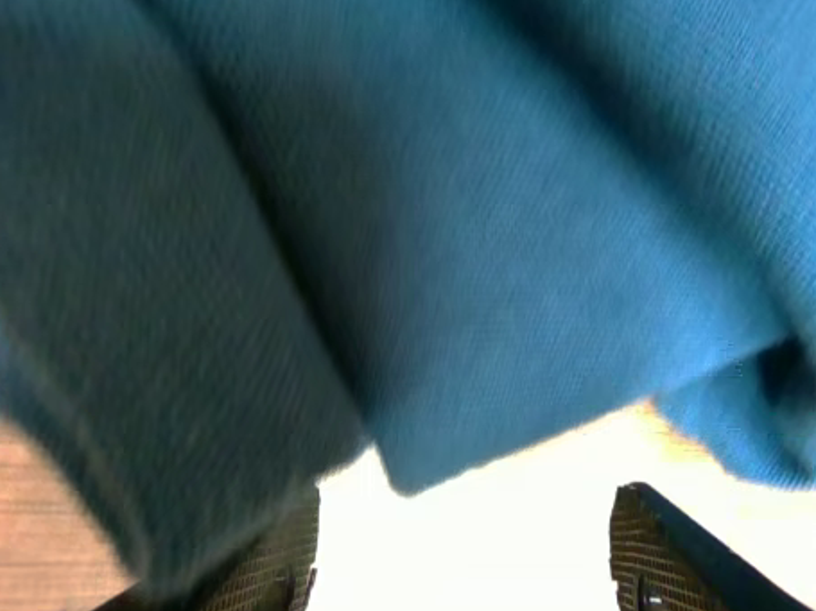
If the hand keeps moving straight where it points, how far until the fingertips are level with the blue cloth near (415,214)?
0.029 metres
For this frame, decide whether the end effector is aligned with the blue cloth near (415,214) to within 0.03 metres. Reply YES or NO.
NO
